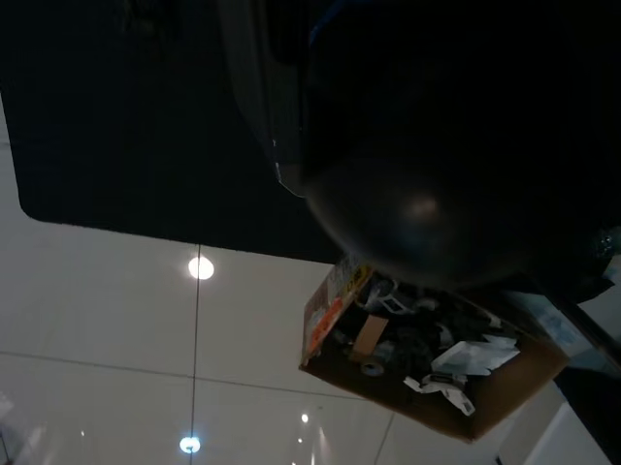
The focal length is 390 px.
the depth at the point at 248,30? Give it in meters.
0.059 meters
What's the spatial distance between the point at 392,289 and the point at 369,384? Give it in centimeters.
21.0 centimeters
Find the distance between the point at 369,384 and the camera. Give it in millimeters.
783 millimeters
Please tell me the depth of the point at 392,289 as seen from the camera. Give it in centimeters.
72.8 centimeters
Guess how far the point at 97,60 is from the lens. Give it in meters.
0.614 meters
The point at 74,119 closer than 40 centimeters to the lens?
No
